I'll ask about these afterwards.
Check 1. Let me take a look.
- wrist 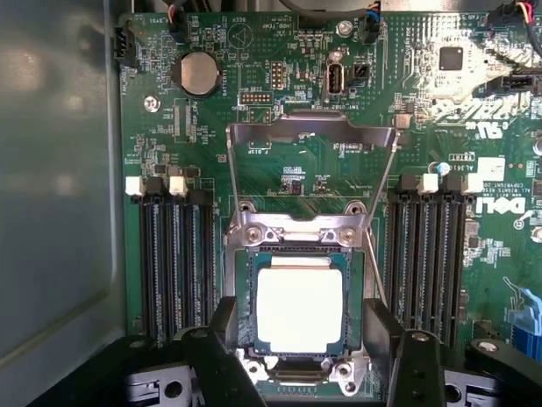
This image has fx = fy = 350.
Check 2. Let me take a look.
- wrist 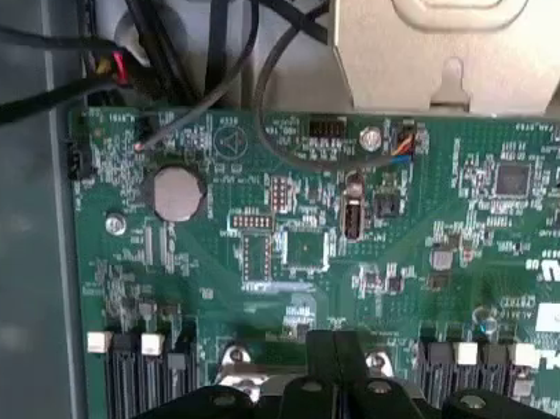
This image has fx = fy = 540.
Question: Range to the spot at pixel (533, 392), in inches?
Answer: 8.4 in

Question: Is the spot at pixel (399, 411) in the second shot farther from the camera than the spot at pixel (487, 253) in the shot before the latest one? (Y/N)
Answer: N

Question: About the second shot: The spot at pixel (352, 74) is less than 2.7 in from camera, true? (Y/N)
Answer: N

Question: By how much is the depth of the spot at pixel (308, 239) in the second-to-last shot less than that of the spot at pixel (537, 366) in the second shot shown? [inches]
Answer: 1.7 in

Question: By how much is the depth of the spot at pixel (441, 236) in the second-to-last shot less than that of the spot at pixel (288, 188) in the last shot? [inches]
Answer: 1.2 in

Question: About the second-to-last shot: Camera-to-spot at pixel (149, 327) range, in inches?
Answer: 7.1 in

